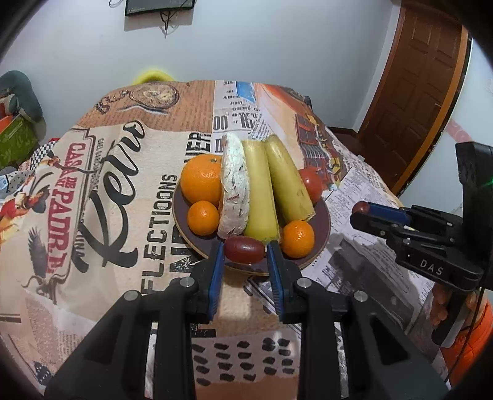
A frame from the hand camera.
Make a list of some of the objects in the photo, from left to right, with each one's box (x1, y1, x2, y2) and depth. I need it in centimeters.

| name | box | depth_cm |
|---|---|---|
| yellow round object | [132, 70, 174, 85] | 85.8 |
| brown plate | [172, 182, 330, 276] | 22.3 |
| orange fruit | [180, 154, 222, 207] | 18.8 |
| orange fruit | [187, 200, 219, 236] | 17.3 |
| white bread baguette | [218, 133, 250, 239] | 15.5 |
| orange fruit | [281, 221, 315, 258] | 17.0 |
| red tomato | [299, 168, 323, 204] | 22.8 |

